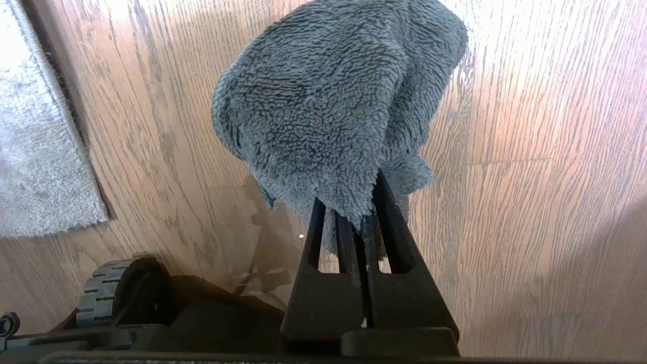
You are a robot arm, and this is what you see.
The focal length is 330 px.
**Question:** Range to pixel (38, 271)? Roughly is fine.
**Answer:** 55 cm.

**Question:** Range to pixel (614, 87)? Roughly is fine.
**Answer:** 43 cm.

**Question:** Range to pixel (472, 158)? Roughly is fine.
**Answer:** 46 cm.

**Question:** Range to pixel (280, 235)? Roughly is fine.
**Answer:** 51 cm.

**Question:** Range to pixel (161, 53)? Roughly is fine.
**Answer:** 41 cm.

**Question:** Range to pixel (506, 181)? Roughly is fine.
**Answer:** 47 cm.

